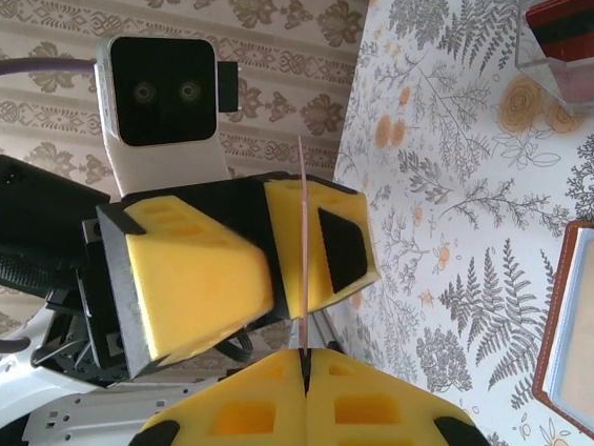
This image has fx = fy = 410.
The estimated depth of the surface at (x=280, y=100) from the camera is 653 millimeters.
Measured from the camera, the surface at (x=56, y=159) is 607 millimeters away.
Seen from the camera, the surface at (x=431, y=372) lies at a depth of 342 millimeters.
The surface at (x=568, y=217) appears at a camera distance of 229 millimeters.
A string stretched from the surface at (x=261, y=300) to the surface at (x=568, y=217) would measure 207 millimeters.
